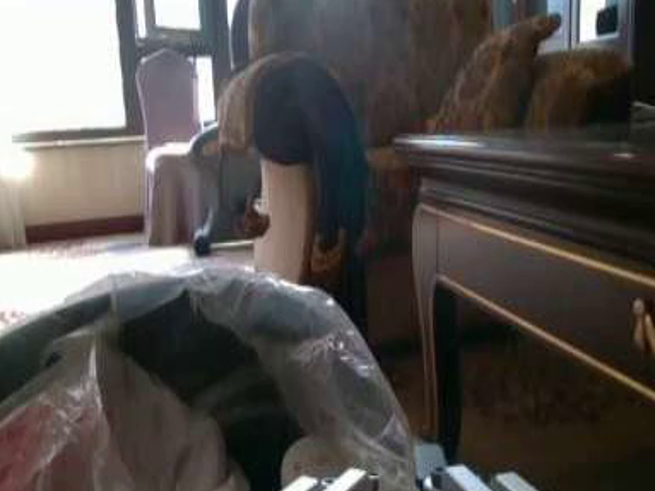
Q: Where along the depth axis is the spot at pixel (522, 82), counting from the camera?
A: Around 1.74 m.
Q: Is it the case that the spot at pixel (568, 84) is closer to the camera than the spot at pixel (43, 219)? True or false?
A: True.
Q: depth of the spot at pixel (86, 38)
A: Around 3.82 m.
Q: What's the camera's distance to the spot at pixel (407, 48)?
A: Around 2.09 m.
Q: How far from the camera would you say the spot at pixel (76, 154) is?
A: Around 3.73 m.
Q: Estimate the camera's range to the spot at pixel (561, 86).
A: Around 1.66 m.
